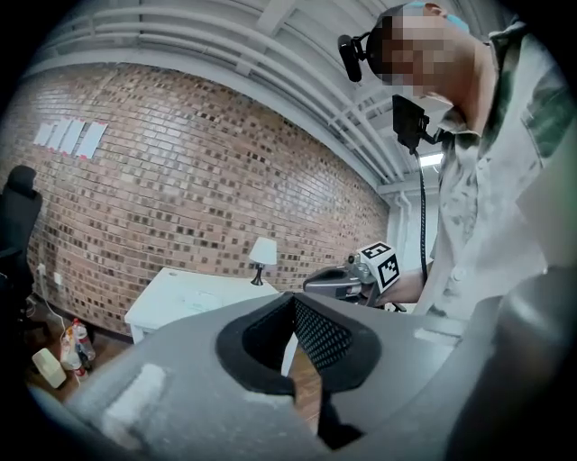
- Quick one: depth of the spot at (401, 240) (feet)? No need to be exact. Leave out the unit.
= 7
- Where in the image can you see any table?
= (180, 288)
